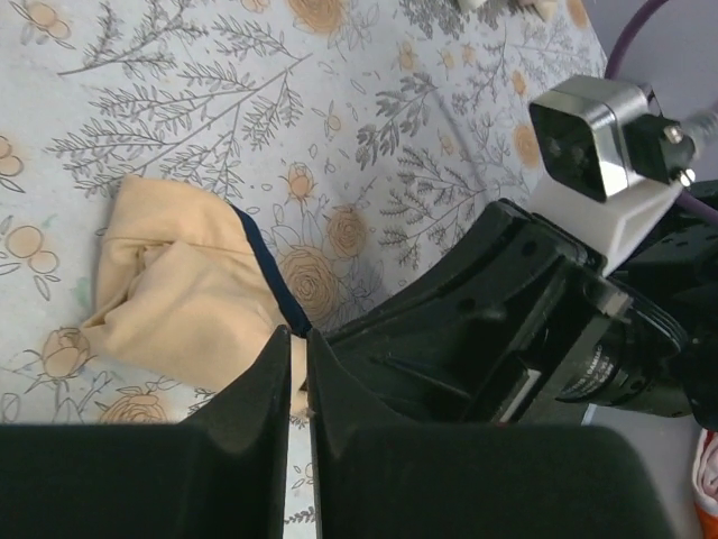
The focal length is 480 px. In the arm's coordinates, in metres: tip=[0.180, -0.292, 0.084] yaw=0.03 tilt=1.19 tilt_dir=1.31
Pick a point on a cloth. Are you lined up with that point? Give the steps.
Cloth: pixel (184, 320)
Spot straight below the gripper: (200, 349)
Offset right in the picture: about -0.021 m
Offset up in the picture: about 0.008 m
Picture right, in the arm's axes = (cos(yaw), sin(yaw)) = (cos(0.03), sin(0.03)) = (1.000, 0.030)
Picture up, in the arm's axes = (-sin(yaw), cos(yaw)) = (-0.030, 1.000)
Move = offset right * picture right + offset up * picture up = -0.021 * (1.000, 0.030) + 0.008 * (-0.030, 1.000) = (-0.021, 0.007) m
Goal = tip + move = (0.180, -0.292) + (-0.021, 0.007) = (0.159, -0.285) m
Distance to move = sqrt((-0.021)^2 + 0.007^2) = 0.022 m
Lined up (within 0.02 m)? 0.022 >= 0.02, so no
